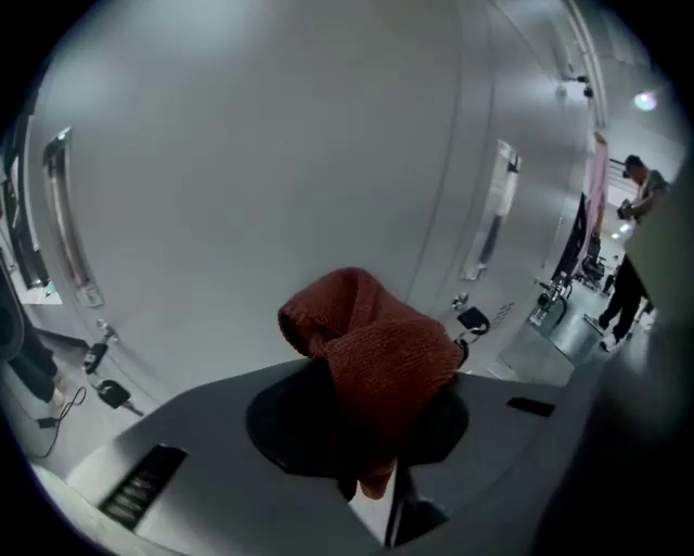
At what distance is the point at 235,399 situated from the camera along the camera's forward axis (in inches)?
1.96

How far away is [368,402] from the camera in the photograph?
0.070 m

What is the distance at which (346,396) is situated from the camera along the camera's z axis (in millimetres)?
72

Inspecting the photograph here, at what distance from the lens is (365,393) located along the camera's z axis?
7.0cm
